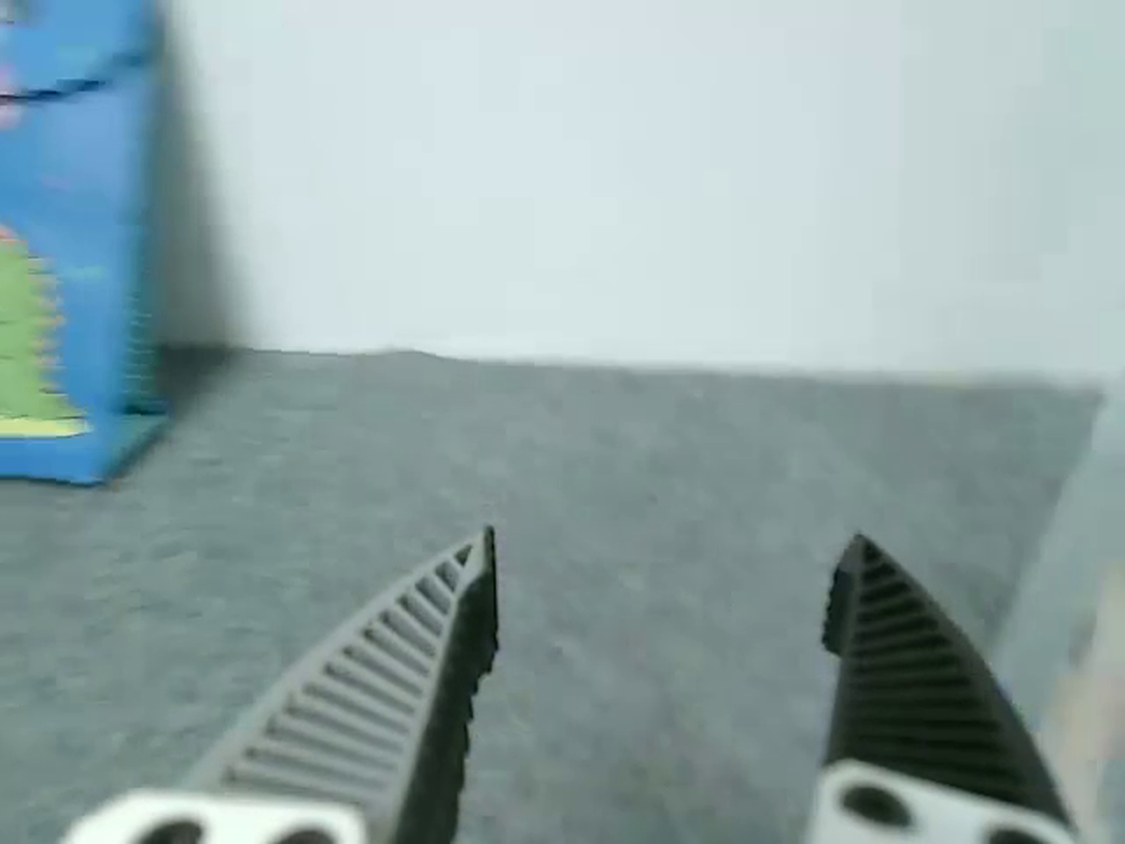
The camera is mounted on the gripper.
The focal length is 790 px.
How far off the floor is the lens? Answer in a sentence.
The camera is 27.7 centimeters above the floor.
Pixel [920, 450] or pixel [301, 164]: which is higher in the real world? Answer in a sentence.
Of pixel [920, 450] and pixel [301, 164], pixel [301, 164] is higher.
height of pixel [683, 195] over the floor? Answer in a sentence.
Pixel [683, 195] is 11.7 centimeters above the floor.
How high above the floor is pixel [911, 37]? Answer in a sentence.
Pixel [911, 37] is 20.8 centimeters above the floor.
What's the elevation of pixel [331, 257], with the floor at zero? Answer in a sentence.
Relative to the floor, the height of pixel [331, 257] is 7.0 centimeters.
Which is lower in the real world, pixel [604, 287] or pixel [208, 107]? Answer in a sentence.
The one that's lower is pixel [604, 287].
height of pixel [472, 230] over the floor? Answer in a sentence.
Relative to the floor, the height of pixel [472, 230] is 9.1 centimeters.
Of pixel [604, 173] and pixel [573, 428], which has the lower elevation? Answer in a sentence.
The one that's lower is pixel [573, 428].
